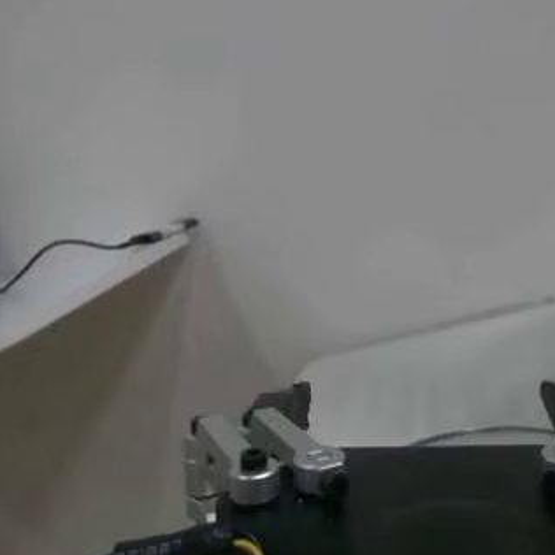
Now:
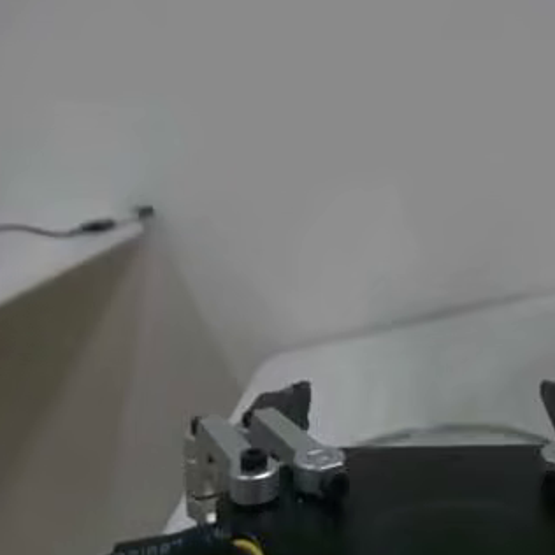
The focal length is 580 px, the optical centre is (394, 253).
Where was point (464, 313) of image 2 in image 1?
[501, 316]
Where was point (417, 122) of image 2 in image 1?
[451, 129]
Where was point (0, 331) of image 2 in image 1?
[55, 339]
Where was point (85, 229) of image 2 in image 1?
[135, 241]
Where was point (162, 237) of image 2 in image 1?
[207, 247]
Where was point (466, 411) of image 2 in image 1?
[508, 413]
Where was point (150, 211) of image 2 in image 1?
[195, 223]
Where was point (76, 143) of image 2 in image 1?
[124, 158]
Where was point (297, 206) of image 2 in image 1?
[336, 214]
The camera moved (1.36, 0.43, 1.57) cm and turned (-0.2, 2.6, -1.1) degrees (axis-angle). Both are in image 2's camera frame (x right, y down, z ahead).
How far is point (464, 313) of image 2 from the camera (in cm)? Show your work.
Match in image 1: (501, 316)
Lens distortion: small
Corrected for the turn = (501, 316) rotated by (0.2, -2.6, 1.1) degrees = (473, 315)
Parallax in x = 473 - 464 = 9 px, too small to triangulate
Depth by eye ~ 71.1 cm
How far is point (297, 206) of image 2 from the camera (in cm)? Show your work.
Match in image 1: (336, 214)
Lens distortion: small
Corrected for the turn = (336, 214) rotated by (0.2, -2.6, 1.1) degrees = (310, 210)
Parallax in x = 310 - 297 = 13 px
Pixels from centre = 310 - 394 = -84 px
Depth = (focal length * move right - pixels from centre * move ahead) / parallax = (580 * 1.36 - (-84) * 1.57) / 13 = (788.8 - (-131.88)) / 13 = 920.68 / 13 = 70.8 cm
